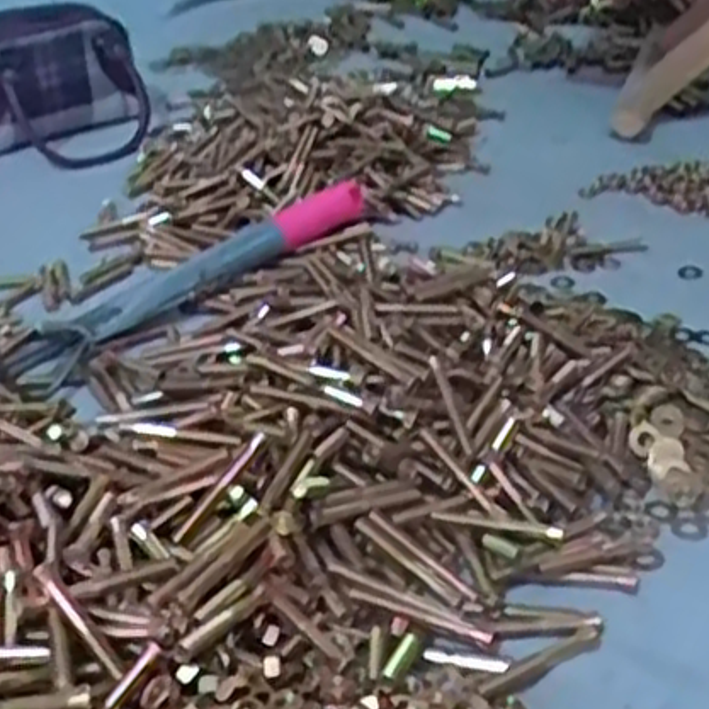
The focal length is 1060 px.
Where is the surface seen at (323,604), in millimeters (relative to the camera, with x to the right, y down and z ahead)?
(-12, 98, 417)

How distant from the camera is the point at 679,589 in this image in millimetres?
436

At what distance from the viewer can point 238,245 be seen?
2.314ft

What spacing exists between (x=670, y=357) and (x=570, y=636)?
220mm

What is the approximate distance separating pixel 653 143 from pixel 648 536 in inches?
19.82

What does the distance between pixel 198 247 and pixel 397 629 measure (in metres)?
0.392

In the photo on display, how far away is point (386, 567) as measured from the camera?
0.433 metres

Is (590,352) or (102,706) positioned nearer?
(102,706)

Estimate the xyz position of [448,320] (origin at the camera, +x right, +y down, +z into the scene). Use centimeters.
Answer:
(4.8, -1.8, 54.4)

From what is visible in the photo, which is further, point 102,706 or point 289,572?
point 289,572

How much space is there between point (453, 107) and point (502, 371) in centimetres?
48.8

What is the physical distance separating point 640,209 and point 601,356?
0.254 metres

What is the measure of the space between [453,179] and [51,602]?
533 millimetres

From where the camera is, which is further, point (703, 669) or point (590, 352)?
point (590, 352)

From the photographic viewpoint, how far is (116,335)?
2.030 ft

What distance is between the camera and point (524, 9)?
45.58 inches

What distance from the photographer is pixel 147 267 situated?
2.336 feet

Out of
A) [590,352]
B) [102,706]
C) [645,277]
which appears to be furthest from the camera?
[645,277]

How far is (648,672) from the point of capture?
39.4cm

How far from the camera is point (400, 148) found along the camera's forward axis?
2.583ft

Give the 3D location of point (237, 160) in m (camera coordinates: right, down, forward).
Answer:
(-0.086, -0.143, 0.780)

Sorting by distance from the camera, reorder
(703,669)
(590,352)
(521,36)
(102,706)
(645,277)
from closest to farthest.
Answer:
(102,706) < (703,669) < (590,352) < (645,277) < (521,36)

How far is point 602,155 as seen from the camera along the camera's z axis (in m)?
0.864
